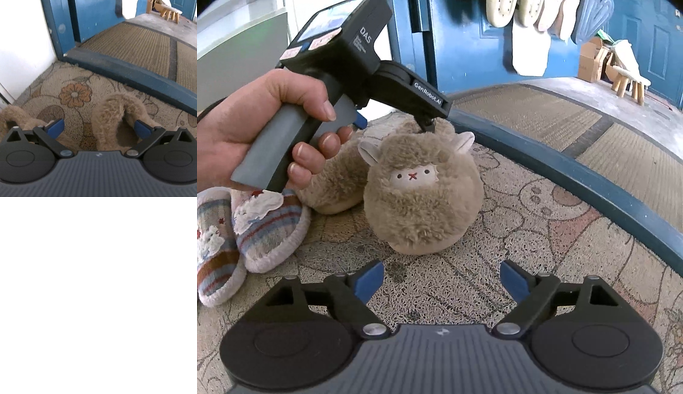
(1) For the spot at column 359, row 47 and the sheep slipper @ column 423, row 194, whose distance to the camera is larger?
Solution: The sheep slipper @ column 423, row 194.
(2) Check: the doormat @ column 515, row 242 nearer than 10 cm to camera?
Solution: No.
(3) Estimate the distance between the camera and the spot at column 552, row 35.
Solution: Approximately 61.0 cm.
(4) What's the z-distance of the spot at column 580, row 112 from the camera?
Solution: Approximately 63.9 cm.
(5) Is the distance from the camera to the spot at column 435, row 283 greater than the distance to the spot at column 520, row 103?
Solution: No.
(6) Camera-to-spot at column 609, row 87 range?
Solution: Approximately 106.8 cm.
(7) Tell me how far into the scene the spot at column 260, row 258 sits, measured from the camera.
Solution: Approximately 20.1 cm.
